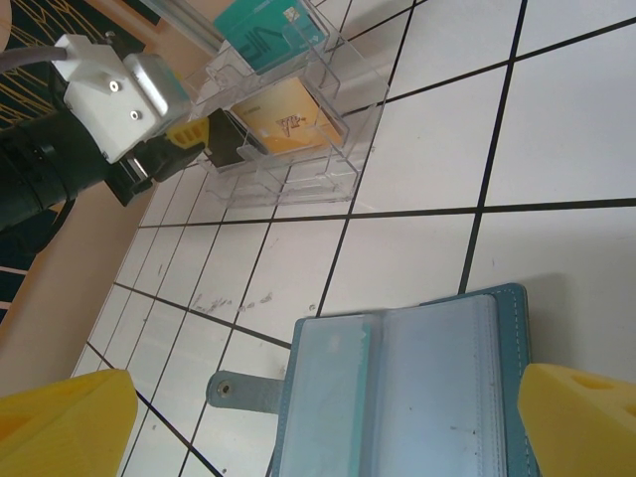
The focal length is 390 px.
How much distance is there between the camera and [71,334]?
63.9 centimetres

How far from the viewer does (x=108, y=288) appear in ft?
2.207

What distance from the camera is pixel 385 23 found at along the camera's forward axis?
1.167ft

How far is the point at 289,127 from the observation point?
0.956ft

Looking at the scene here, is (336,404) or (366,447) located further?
(336,404)

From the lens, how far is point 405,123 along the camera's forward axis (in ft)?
0.921

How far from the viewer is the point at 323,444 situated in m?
0.208

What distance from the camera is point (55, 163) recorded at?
266 millimetres

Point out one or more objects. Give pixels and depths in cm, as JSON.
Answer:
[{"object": "card holder", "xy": [397, 388], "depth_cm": 18.9}]

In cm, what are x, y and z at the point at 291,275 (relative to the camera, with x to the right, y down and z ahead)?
(-2.0, 2.6, 30.7)

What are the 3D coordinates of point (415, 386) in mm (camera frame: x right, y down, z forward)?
(46, 67, 182)

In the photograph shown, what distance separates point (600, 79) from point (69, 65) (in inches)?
11.09

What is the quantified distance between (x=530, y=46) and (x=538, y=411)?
0.736 feet

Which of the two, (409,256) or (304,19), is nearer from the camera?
(409,256)

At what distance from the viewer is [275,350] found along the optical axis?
0.936ft

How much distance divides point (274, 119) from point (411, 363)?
0.200 m

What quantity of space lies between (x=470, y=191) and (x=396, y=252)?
0.183 ft

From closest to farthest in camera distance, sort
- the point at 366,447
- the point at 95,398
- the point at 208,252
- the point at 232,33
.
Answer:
the point at 95,398 < the point at 366,447 < the point at 232,33 < the point at 208,252
